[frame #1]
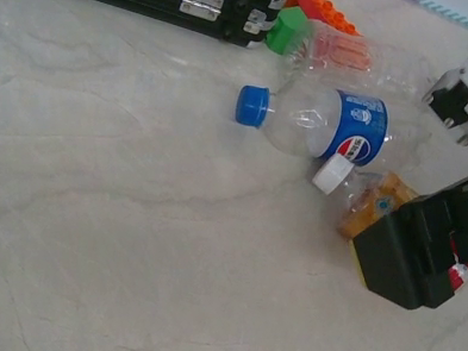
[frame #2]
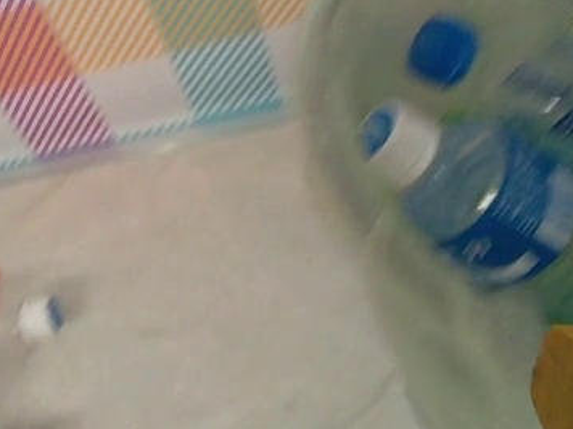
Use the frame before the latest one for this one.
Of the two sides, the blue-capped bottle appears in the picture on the right.
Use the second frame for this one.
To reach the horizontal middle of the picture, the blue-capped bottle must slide left.
